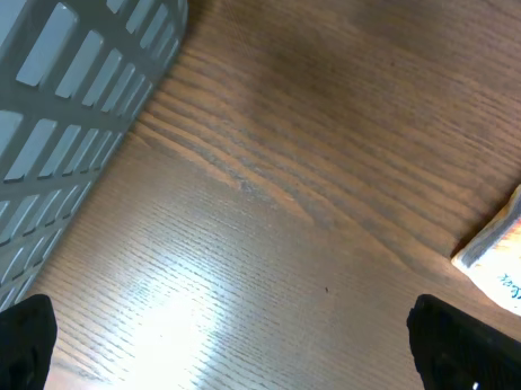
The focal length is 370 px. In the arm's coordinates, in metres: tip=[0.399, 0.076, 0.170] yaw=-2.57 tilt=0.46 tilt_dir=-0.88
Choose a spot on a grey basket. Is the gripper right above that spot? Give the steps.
Grey basket: at (16, 68)
Spot straight below the gripper: (240, 233)
Error right in the picture: about -0.060 m
Error up in the picture: about 0.067 m
Picture right, in the arm's axes = (cos(yaw), sin(yaw)) = (cos(-2.57), sin(-2.57)) = (-0.841, -0.541)
Picture up, in the arm's axes = (-sin(yaw), cos(yaw)) = (0.541, -0.841)
Move = error right * picture right + error up * picture up = -0.060 * (-0.841, -0.541) + 0.067 * (0.541, -0.841) = (0.087, -0.024) m
New position = tip + move = (0.399, 0.076) + (0.087, -0.024) = (0.486, 0.052) m
Length of the move = sqrt(0.087^2 + (-0.024)^2) = 0.090 m
Lined up (within 0.02 m)? 0.090 >= 0.02, so no
